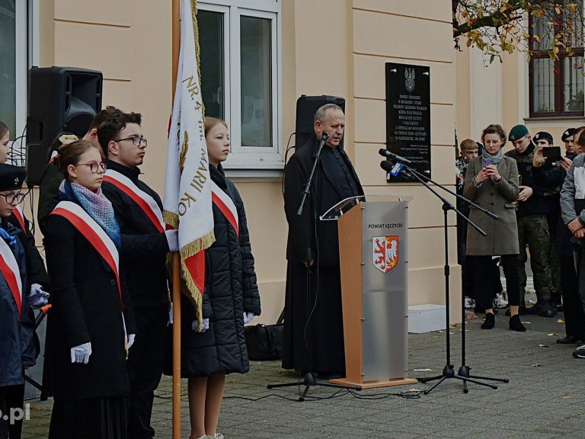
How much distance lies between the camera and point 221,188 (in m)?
10.4

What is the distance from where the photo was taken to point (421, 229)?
19378 mm

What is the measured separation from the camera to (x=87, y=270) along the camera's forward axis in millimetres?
8802

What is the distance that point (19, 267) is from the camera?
8923 mm

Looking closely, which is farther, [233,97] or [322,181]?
[233,97]

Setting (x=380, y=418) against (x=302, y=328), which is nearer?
(x=380, y=418)

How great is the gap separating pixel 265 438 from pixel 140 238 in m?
1.97

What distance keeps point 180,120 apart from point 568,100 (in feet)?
120

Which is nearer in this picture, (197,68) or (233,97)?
(197,68)

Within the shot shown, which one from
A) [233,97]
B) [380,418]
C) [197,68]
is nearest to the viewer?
[197,68]

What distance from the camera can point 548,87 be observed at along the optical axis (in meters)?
45.7

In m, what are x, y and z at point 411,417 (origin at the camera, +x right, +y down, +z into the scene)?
(0.74, 1.23, 11.70)

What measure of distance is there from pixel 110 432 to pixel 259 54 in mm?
9447

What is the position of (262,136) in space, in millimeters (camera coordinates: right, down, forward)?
(-286, -793, 17830)

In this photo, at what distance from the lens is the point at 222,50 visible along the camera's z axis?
687 inches

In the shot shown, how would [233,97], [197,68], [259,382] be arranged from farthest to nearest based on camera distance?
1. [233,97]
2. [259,382]
3. [197,68]

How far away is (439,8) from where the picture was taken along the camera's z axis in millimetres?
20035

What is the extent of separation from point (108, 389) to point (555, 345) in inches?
355

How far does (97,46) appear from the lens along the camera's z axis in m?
14.7

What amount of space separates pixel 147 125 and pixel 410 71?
4.46 meters

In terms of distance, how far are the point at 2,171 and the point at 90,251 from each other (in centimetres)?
55

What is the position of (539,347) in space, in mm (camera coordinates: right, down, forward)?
(2233, 1153, 16994)

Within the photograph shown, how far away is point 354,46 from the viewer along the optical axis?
1831cm
